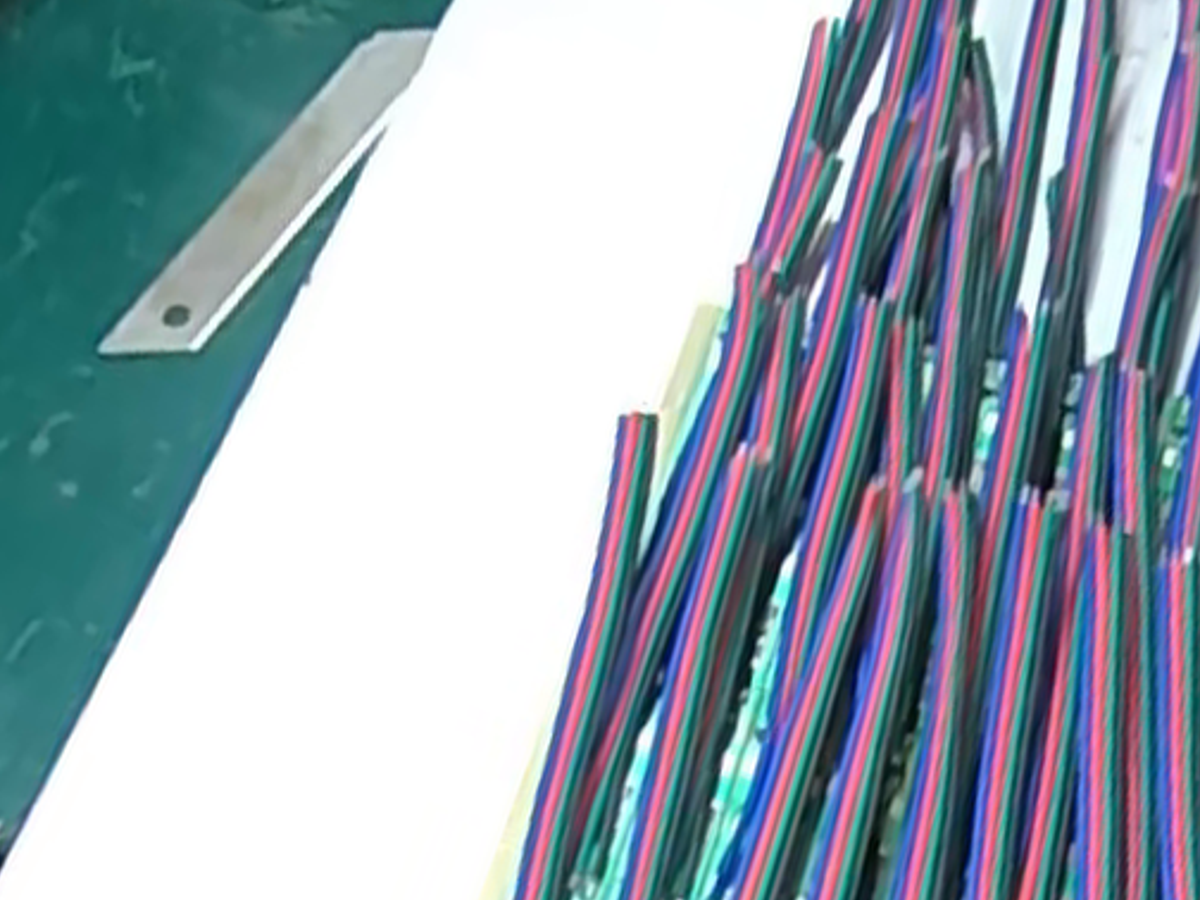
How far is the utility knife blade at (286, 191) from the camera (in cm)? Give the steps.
Opposite edges: (425, 28), (141, 355)
Actual size ≈ 8.8 cm
Size in pixels = sqrt((425 - 141)^2 + (355 - 28)^2) = 433 px
Focal length ≈ 1770 px
Distance from the camera = focal length * actual size / size in pixels = 1770 * 8.8 / 433 = 36.0 cm
